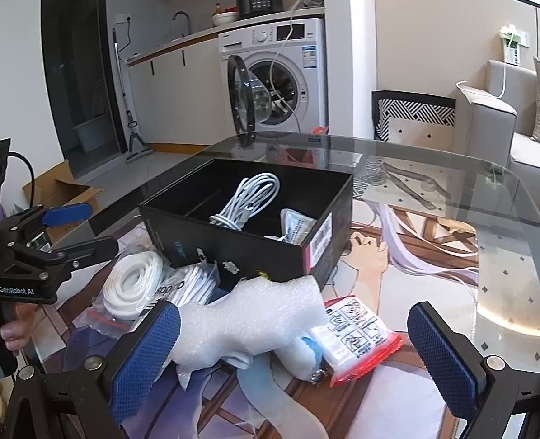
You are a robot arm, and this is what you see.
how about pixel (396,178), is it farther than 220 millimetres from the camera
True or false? True.
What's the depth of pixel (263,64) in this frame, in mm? Depth: 1266 millimetres.
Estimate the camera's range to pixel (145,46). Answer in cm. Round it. Roughly 200 centimetres.
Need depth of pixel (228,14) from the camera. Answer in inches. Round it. Roughly 52 inches.
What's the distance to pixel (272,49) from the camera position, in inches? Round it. It's roughly 47 inches from the lens.
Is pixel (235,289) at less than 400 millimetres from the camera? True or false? True.
